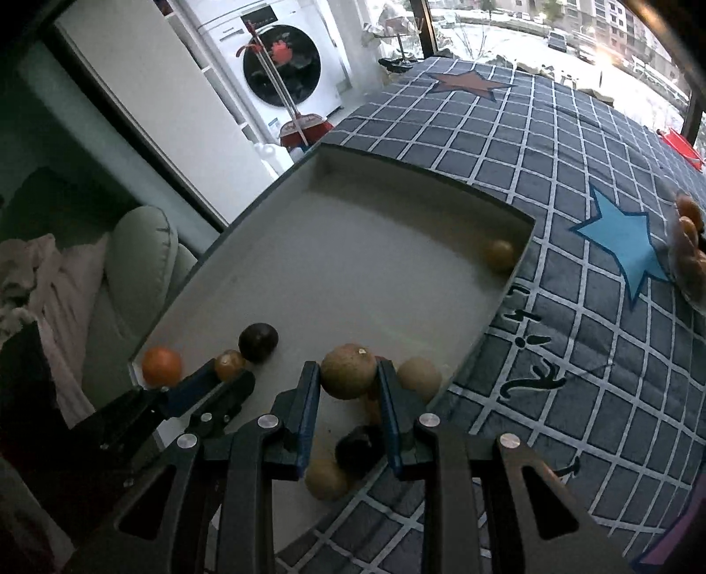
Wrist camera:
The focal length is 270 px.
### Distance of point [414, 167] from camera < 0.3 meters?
yes

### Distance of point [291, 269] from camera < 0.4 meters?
yes

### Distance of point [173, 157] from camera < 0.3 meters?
no

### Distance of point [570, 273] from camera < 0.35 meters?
yes

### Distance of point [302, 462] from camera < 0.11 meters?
yes

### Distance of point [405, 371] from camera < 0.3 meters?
yes

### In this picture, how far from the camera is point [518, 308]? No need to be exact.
approx. 0.15 meters

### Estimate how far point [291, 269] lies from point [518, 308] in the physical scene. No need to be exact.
approx. 0.17 meters

